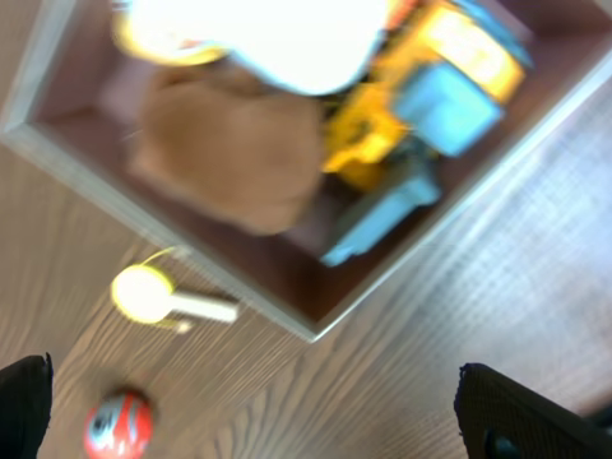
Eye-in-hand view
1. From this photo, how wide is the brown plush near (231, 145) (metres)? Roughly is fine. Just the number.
0.10
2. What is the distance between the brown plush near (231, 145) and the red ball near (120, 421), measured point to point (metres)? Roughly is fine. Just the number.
0.28
